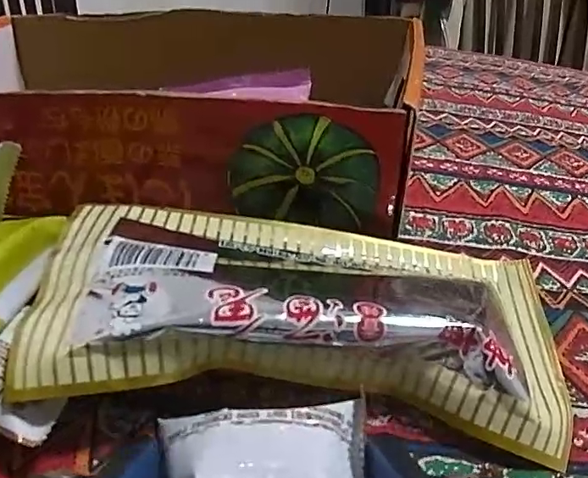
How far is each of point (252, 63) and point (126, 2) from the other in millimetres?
1354

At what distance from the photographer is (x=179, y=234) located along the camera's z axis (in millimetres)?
215

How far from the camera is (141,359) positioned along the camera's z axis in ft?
0.551

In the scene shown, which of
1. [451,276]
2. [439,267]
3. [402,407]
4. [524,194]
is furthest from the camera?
[524,194]

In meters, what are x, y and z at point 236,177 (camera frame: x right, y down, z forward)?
(-0.023, -0.025, 0.252)

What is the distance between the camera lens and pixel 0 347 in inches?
6.93

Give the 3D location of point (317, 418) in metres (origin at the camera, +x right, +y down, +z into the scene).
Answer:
(0.005, 0.040, 0.137)

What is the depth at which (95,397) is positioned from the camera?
19.3 cm

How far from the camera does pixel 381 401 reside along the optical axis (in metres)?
0.194

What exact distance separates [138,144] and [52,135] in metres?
0.041

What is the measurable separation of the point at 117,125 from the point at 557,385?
0.193 m

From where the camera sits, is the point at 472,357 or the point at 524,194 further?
the point at 524,194

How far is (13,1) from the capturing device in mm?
1082

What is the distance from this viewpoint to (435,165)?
0.375m

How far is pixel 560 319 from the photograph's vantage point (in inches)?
9.42

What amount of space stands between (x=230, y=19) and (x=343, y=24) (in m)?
0.083

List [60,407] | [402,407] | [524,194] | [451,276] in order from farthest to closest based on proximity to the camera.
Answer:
[524,194] → [451,276] → [402,407] → [60,407]

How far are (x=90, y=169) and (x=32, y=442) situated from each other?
0.136m

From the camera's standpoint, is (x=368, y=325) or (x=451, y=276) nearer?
(x=368, y=325)

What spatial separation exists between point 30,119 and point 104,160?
39 millimetres

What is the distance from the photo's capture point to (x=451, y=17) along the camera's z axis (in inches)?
59.55

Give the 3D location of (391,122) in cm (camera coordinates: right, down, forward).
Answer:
(3.6, -4.4, 23.0)

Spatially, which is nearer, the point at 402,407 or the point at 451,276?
the point at 402,407
